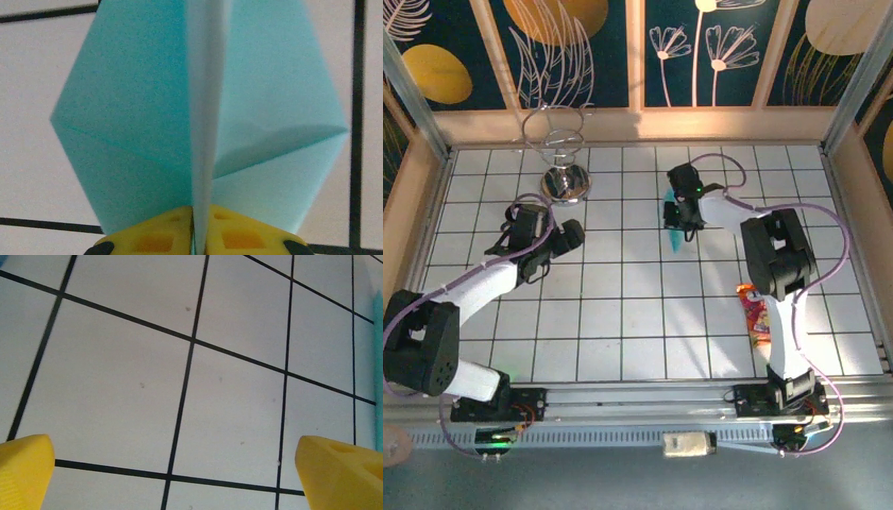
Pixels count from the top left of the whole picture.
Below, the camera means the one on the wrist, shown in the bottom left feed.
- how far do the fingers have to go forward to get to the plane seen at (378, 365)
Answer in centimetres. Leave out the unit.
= 19.7
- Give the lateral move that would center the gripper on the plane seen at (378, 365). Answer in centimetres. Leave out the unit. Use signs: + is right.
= 24.1
